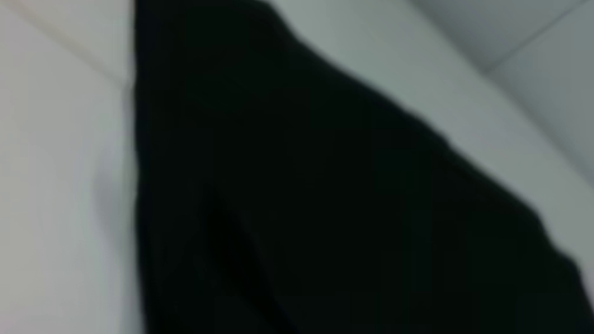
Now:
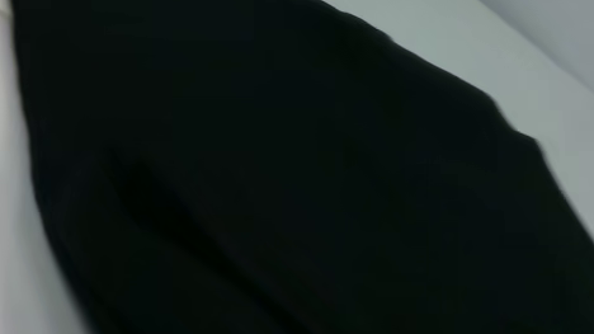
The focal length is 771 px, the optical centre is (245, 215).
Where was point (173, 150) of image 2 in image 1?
[255, 228]
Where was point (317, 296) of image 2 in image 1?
out of view
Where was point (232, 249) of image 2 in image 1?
[300, 331]
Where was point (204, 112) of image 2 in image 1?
[283, 195]
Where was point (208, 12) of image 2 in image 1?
[292, 100]
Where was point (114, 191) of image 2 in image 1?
[204, 261]
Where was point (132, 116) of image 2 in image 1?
[222, 191]
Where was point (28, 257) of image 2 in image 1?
[127, 312]
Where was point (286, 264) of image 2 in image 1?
out of view
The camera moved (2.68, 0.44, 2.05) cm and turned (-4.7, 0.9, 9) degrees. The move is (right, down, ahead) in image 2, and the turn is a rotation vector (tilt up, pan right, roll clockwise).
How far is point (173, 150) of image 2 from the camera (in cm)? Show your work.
Same point in image 1: (255, 228)
Lens distortion: small
With the camera's turn undone = (255, 228) rotated by (4.7, -0.9, -9) degrees = (240, 164)
Parallax in x = 240 - 173 = 67 px
Pixels from centre = 240 - 245 = -5 px
Depth = (focal length · move right - pixels from centre · move ahead) / parallax = (771 · 2.68 - (-5) · 2.05) / 67 = (2066.28 - (-10.25)) / 67 = 2076.53 / 67 = 31.0 cm
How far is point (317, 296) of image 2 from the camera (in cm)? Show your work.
Same point in image 1: out of view, so can't triangulate
Depth by eye ≈ 30.4 cm
